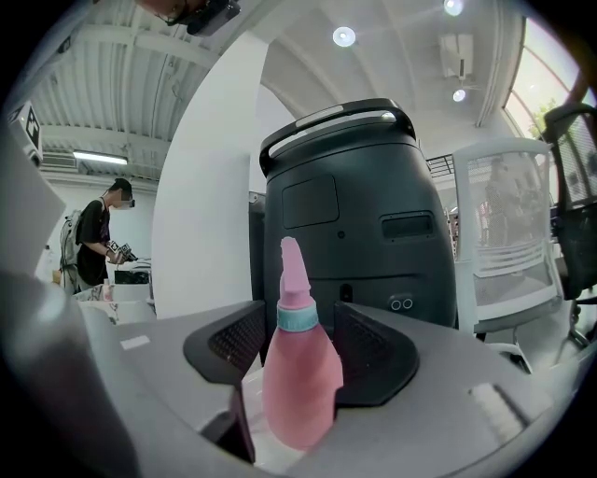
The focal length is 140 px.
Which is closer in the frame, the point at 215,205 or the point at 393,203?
the point at 393,203

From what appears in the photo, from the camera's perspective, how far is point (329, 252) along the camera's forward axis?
1.030ft

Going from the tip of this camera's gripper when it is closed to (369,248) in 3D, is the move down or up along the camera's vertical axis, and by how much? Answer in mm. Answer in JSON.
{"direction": "up", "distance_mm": 24}

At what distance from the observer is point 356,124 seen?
0.317 m

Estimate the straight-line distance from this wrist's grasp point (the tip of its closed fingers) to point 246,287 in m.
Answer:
0.301

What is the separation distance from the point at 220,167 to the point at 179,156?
11.1 centimetres

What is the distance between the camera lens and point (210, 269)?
291mm

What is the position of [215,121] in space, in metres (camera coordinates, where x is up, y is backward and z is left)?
(0.346, -0.323, 0.257)

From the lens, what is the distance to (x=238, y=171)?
381mm

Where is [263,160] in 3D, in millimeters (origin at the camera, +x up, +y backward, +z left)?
(247, -425, 121)

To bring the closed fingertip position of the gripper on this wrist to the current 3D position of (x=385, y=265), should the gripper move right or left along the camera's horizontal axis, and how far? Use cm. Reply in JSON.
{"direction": "right", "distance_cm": 18.3}

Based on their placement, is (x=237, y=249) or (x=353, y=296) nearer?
(x=353, y=296)

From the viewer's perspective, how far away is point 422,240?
241 millimetres

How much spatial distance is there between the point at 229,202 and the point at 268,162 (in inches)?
7.85

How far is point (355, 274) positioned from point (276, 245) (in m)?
0.221

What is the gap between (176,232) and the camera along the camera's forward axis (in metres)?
0.243

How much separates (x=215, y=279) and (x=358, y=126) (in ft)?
1.775

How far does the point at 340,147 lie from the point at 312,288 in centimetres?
36.9

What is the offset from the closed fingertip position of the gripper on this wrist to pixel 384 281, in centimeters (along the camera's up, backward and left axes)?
(-4.3, -15.2, -18.2)

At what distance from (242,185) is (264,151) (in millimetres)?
125

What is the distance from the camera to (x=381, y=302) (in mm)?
255

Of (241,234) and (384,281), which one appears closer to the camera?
(384,281)

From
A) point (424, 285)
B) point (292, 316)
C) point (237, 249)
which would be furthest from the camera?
point (237, 249)

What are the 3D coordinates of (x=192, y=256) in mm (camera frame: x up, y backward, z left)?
(-47, -264, 236)

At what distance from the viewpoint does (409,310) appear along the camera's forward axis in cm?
23.1

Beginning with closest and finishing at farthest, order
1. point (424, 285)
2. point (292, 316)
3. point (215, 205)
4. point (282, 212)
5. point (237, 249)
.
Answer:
point (292, 316) → point (424, 285) → point (215, 205) → point (237, 249) → point (282, 212)

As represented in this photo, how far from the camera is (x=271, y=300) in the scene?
387 millimetres
